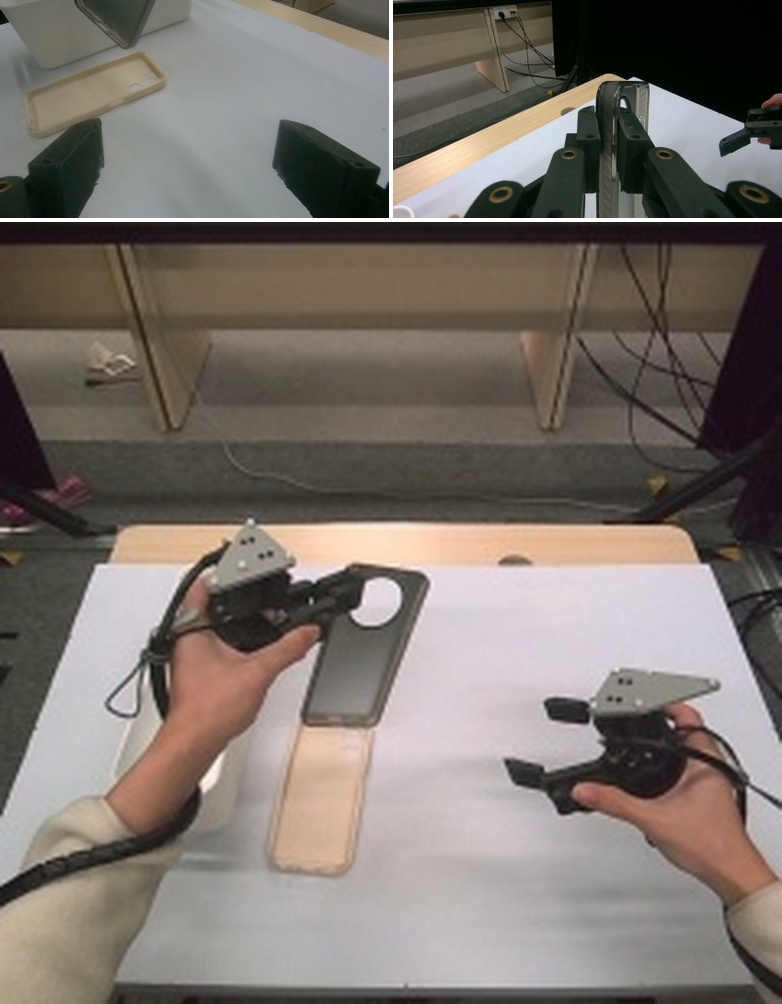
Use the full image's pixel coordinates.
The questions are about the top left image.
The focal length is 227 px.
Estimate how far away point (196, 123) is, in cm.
23.9
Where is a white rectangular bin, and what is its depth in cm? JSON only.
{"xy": [51, 26], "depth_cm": 28.3}
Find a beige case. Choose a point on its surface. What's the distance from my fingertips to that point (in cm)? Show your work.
Where the fingertips would meet: pixel (185, 133), depth ≈ 11.2 cm
Beige case: pixel (92, 89), depth ≈ 28.5 cm
Ahead = object depth − fingertip depth = 28.5 − 11.2 = 17.3 cm
Right of the fingertips ≈ -10.3 cm
Down from the fingertips ≈ -4.3 cm
Distance = √(ahead² + right² + down²) = √(17.3² + (-10.3)² + (-4.3)²) = 20.6 cm
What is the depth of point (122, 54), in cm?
33.5
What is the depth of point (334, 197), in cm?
6.7
